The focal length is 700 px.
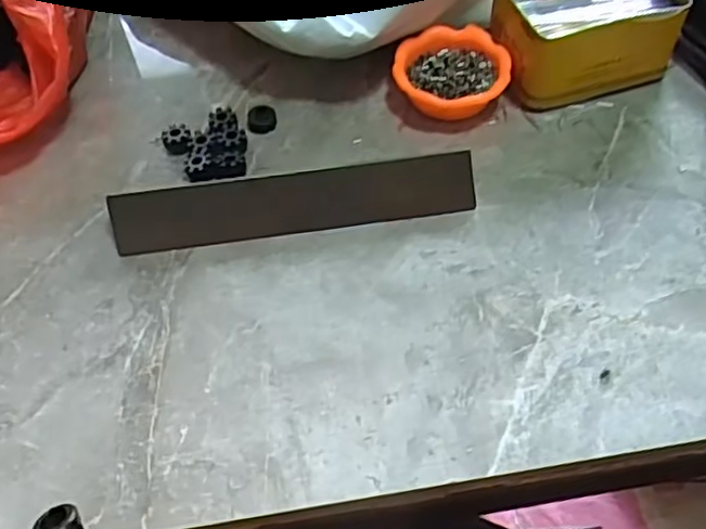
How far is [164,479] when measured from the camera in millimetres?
338

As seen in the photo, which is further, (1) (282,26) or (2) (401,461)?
(1) (282,26)

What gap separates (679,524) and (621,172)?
0.871m

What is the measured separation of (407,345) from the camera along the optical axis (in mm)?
379

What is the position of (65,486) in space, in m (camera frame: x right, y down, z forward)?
(-0.138, 0.107, 0.337)

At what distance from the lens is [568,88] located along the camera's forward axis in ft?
1.564

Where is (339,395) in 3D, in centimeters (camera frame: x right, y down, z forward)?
(-0.7, 6.8, 36.2)

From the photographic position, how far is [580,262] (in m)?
0.408

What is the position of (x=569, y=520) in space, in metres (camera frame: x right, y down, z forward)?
(0.339, 0.401, 1.094)

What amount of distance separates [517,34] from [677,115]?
126 mm

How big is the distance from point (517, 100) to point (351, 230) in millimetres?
159

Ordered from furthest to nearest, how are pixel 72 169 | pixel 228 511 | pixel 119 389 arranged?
pixel 72 169 > pixel 119 389 > pixel 228 511

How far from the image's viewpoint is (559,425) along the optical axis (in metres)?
0.350

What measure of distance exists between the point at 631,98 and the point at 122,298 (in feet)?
1.207

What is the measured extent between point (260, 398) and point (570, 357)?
16.5 centimetres

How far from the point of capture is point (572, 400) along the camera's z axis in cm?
35.8

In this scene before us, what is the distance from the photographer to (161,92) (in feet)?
1.657

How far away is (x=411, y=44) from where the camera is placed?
48.8 cm

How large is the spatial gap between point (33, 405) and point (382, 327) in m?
0.188

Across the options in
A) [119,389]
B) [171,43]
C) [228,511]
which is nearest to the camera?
[228,511]

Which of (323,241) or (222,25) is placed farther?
(222,25)

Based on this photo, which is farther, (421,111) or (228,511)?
(421,111)

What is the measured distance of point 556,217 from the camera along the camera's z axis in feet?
1.406
